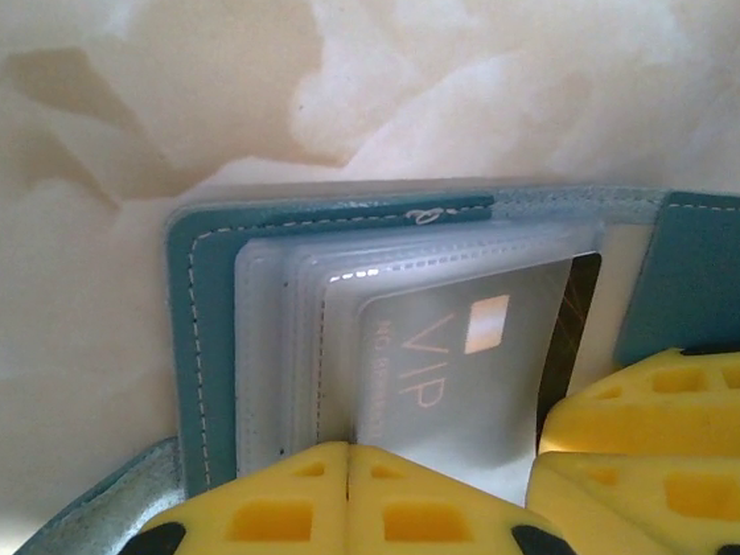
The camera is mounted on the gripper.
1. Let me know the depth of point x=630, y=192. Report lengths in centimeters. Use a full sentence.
Along the camera's viewing axis, point x=630, y=192 is 11.4 cm out.
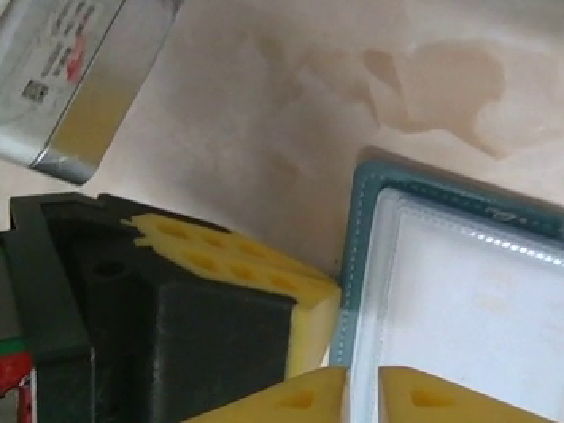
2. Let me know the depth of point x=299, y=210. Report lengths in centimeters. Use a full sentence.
Along the camera's viewing axis, point x=299, y=210 is 19.8 cm out.
